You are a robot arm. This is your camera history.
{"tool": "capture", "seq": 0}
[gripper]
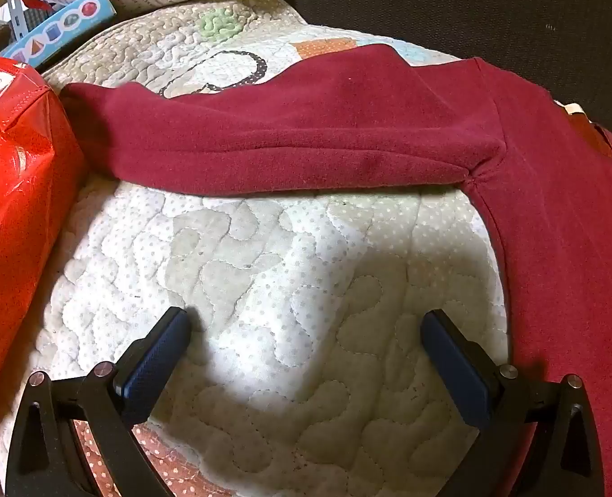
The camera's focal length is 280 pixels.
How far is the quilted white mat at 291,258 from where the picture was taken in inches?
4.8 inches

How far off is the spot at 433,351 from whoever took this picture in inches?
3.7 inches

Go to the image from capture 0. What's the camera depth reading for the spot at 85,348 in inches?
3.8 inches

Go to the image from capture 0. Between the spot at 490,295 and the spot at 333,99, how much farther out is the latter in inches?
1.1 inches

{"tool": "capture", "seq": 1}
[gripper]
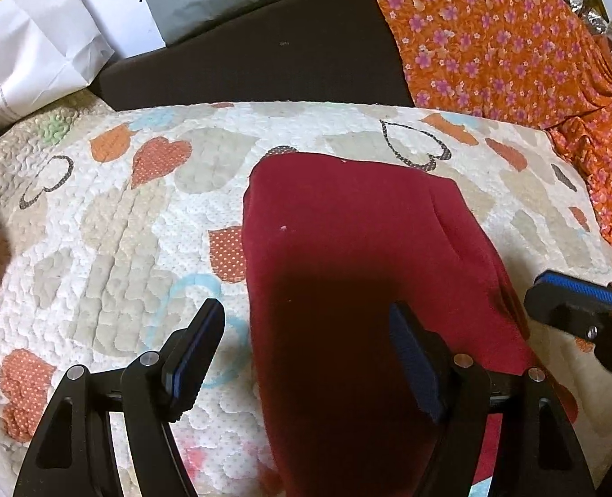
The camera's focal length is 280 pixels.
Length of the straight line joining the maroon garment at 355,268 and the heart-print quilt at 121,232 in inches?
9.1 inches

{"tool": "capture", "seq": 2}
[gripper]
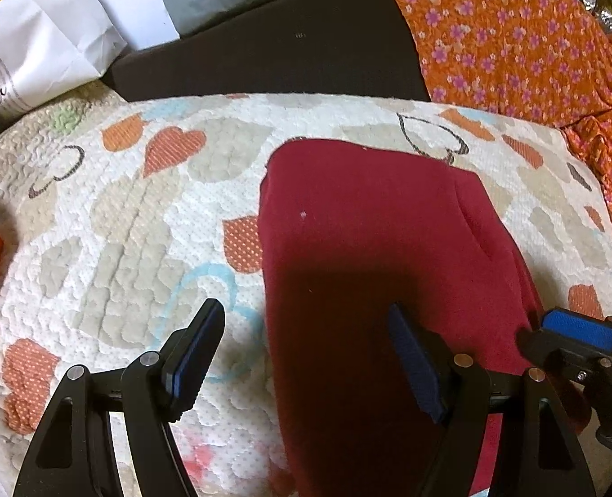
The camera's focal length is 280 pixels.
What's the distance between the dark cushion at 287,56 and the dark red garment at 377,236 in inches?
15.5 inches

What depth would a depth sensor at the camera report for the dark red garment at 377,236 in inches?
6.2 inches

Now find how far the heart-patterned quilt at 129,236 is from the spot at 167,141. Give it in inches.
6.1 inches

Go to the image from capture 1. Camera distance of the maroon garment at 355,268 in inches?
6.3 inches

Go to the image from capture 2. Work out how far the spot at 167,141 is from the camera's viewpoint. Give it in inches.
12.2 inches

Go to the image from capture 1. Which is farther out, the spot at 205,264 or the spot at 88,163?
the spot at 88,163

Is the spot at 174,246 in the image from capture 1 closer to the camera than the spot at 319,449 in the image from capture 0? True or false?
false

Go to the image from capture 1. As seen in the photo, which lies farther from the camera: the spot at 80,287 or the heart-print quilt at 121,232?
the heart-print quilt at 121,232

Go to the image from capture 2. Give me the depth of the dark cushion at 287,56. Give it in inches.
15.2 inches

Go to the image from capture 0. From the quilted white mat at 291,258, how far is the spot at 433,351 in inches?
2.8 inches

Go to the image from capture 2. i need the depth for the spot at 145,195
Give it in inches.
10.1 inches

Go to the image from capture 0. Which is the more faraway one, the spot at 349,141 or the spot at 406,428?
the spot at 349,141

